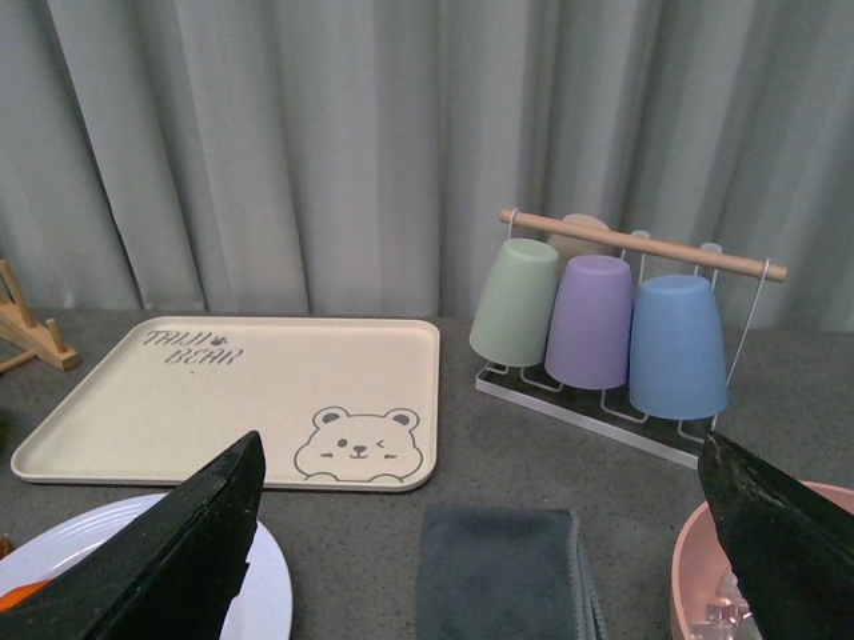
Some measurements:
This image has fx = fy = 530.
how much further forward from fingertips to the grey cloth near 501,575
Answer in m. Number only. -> 0.162
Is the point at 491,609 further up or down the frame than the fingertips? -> down
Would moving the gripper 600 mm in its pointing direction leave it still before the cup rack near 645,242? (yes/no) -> no
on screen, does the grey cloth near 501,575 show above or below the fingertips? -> below
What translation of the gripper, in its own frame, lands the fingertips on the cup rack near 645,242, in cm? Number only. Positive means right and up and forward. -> (19.0, -10.7, 38.6)
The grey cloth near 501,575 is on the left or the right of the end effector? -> right
